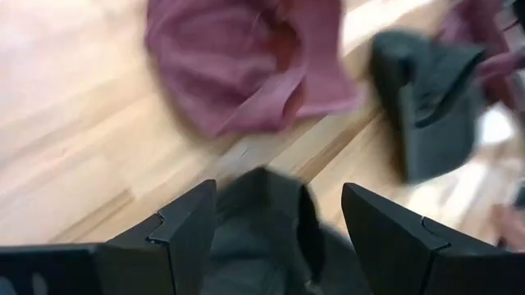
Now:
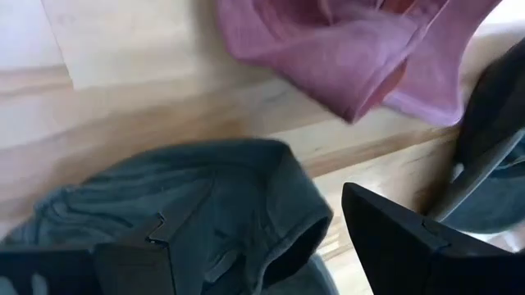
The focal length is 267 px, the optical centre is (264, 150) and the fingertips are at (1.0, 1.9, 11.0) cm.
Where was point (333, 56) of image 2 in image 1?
[256, 107]
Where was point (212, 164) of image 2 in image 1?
[231, 204]
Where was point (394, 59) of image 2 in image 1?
[288, 91]
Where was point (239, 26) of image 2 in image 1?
[207, 121]
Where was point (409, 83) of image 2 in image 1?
[316, 99]
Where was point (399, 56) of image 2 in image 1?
[290, 89]
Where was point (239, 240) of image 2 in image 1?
[280, 253]
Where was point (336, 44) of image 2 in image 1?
[255, 102]
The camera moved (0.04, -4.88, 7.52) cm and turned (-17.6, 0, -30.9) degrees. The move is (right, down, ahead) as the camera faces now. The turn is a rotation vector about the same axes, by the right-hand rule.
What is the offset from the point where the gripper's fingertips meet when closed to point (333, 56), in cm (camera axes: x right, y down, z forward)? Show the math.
In image 1: (256, 107)
Lens distortion: small
Without the rotation = (256, 107) rotated by (17.6, 0, 30.9) degrees = (304, 22)
Parallax in y = 22 - 56 = -34 px
Pixels from centre = 22 - 150 = -128 px
Depth = (focal length * move down - pixels from centre * move ahead) / parallax = (267 * (-4.88) - (-128) * 7.52) / (-34) = (-1302.96 - (-962.56)) / (-34) = -340.4 / (-34) = 10.0 cm
Right of the camera = (x - centre x) * depth / focal length = (333 - 264) * 10.0 / 267 = 2.6 cm
Down from the camera = (y - centre y) * depth / focal length = (56 - 150) * 10.0 / 267 = -3.5 cm
Offset = (right, down, depth) - fingertips = (2.6, -3.5, 10.0) - (1.0, 1.9, 11.0) = (1.6, -5.4, -1.0) cm
Between the fingers? no
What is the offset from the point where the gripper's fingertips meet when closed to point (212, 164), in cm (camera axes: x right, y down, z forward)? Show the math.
In image 1: (231, 204)
Lens distortion: small
Without the rotation = (231, 204) rotated by (17.6, 0, 30.9) degrees = (230, 101)
Parallax in y = 101 - 164 = -63 px
Pixels from centre = 101 - 150 = -49 px
Depth = (focal length * move down - pixels from centre * move ahead) / parallax = (267 * (-4.88) - (-49) * 7.52) / (-63) = (-1302.96 - (-368.48)) / (-63) = -934.48 / (-63) = 14.8 cm
Right of the camera = (x - centre x) * depth / focal length = (212 - 264) * 14.8 / 267 = -2.9 cm
Down from the camera = (y - centre y) * depth / focal length = (164 - 150) * 14.8 / 267 = 0.8 cm
Offset = (right, down, depth) - fingertips = (-2.9, 0.8, 14.8) - (1.0, 1.9, 11.0) = (-3.9, -1.1, 3.8) cm
Between the fingers? no
